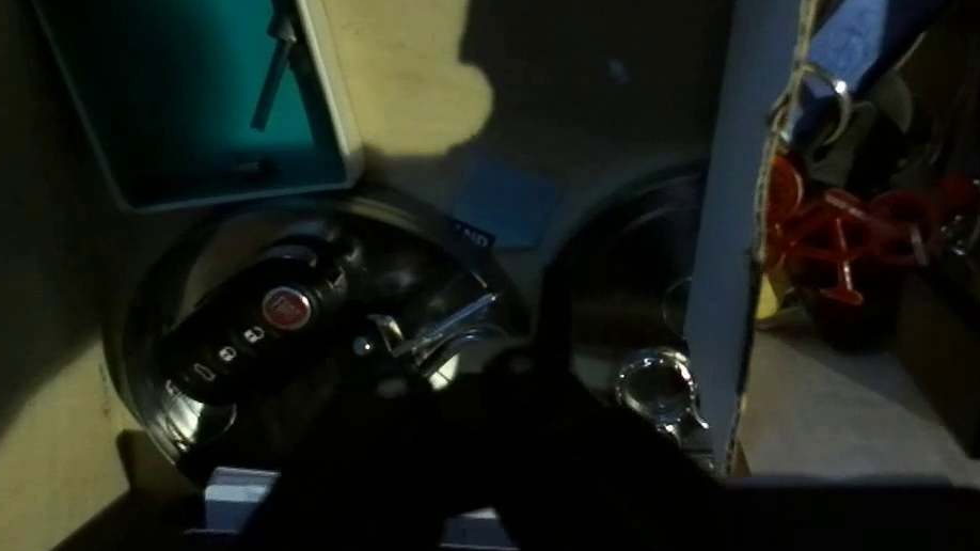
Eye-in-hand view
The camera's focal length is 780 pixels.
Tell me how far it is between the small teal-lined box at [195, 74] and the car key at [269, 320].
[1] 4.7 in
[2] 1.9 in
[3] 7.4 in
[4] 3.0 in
4
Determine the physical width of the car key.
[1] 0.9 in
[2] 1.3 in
2
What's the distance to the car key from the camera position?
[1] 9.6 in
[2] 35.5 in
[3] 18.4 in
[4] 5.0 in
1
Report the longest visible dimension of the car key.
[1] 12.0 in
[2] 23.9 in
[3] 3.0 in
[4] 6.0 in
3
